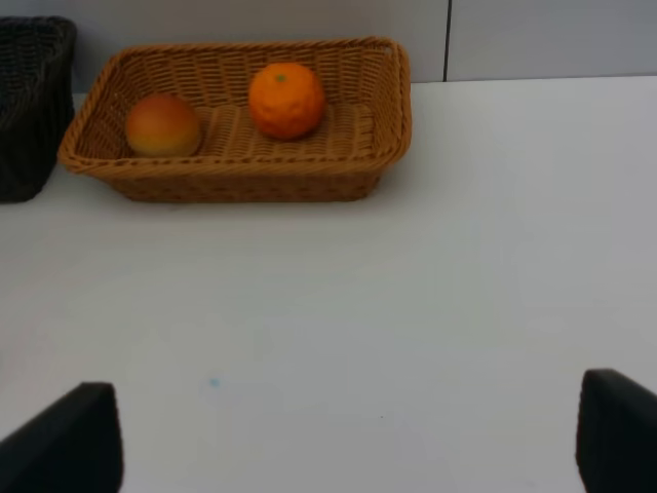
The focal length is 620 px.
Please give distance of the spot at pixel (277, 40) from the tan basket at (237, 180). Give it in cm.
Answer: 18.9
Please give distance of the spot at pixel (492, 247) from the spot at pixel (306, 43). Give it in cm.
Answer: 26.3
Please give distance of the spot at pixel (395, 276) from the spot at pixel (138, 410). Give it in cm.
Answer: 21.1
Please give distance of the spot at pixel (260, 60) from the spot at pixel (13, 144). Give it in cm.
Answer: 23.2
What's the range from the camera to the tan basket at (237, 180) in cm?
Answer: 51.8
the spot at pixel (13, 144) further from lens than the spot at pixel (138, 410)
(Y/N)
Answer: Y
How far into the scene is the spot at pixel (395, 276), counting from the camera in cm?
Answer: 49.0
